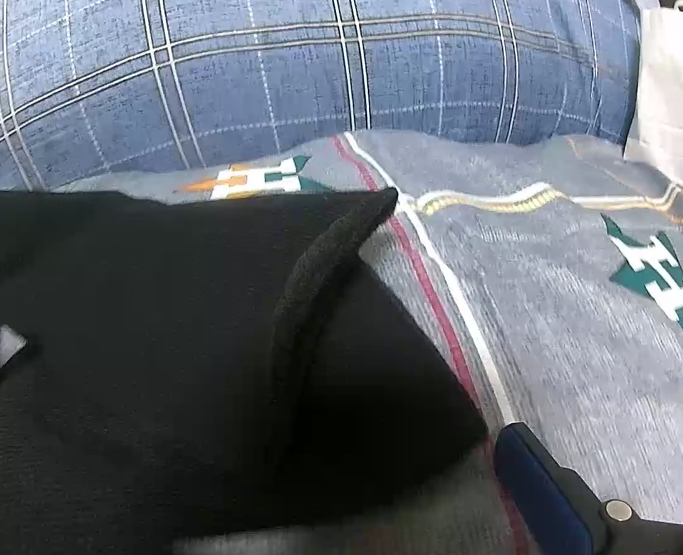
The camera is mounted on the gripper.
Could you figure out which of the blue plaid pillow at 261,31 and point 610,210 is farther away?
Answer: blue plaid pillow at 261,31
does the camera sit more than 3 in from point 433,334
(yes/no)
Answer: Yes.
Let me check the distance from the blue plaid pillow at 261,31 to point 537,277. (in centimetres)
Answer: 27.8
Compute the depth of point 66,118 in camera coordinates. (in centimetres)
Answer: 25.5
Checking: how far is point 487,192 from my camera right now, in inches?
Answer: 8.6
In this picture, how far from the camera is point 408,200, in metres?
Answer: 0.212
